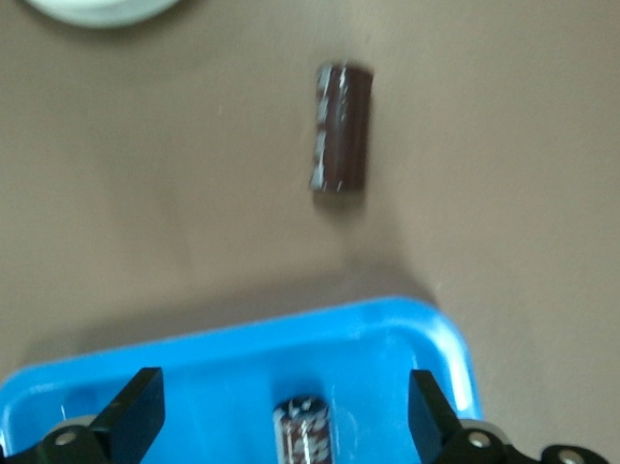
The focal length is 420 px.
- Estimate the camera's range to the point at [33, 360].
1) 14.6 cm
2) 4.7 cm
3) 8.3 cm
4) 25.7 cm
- 4)
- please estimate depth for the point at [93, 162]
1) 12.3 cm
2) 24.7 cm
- 2)
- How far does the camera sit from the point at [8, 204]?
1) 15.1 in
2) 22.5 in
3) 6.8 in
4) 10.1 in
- 4)
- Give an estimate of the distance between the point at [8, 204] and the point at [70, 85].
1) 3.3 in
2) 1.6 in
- 1)
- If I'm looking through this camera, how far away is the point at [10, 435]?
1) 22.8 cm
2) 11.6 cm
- 1)
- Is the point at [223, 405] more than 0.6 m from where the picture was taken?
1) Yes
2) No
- 2)
